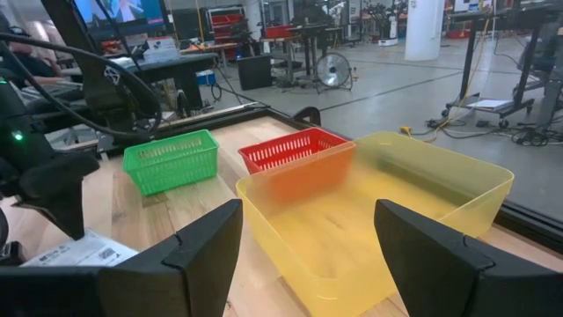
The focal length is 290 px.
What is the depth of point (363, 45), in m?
5.063
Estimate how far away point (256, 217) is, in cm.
29.5
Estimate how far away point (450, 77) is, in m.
4.164
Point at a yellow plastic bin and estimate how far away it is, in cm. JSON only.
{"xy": [313, 232], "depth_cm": 34.7}
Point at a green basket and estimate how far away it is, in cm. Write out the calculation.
Position in the image: (167, 163)
Endpoints: (128, 173), (217, 152)
Size in the image = sqrt((217 - 128)**2 + (173 - 152)**2) = 91 px
Actual size ~ 14.1 cm
Depth = focal length * actual size / size in the image = 290 * 14.1 / 91 = 44.9 cm
